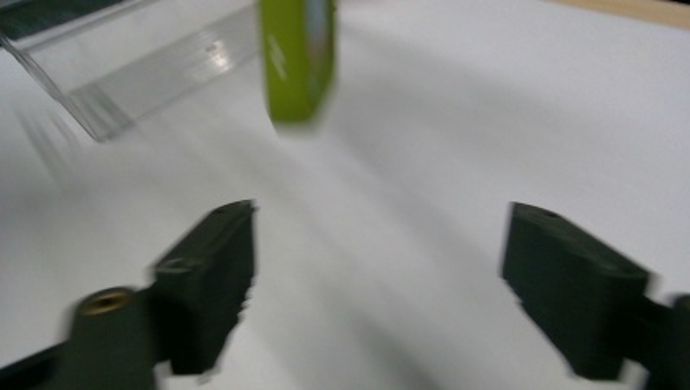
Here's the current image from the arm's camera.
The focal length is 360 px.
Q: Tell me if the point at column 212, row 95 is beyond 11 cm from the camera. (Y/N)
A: Y
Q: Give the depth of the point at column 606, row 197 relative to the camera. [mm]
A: About 181 mm
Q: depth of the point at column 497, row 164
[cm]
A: About 20.4 cm
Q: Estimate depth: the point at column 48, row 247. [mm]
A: About 204 mm
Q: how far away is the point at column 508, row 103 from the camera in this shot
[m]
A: About 0.237 m
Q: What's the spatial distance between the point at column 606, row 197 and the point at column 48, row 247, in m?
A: About 0.310 m
